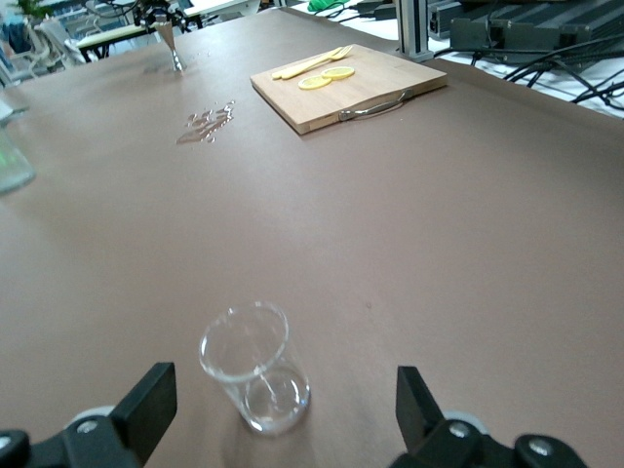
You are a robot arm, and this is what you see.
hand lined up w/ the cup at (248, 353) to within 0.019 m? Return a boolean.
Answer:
False
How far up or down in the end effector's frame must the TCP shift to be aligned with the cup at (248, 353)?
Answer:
0.031 m down
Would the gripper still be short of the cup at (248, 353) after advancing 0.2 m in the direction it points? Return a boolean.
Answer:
False
